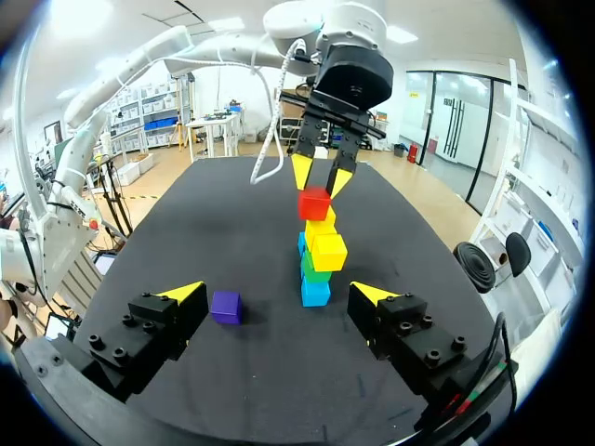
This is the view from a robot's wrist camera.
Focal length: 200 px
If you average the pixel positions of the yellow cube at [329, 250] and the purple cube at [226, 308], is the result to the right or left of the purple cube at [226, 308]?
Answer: right
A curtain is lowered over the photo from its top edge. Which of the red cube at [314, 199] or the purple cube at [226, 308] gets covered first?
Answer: the red cube
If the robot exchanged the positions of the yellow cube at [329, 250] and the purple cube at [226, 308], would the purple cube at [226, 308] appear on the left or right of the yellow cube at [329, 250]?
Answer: right
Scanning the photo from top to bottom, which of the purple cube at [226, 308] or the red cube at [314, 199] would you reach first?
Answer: the red cube
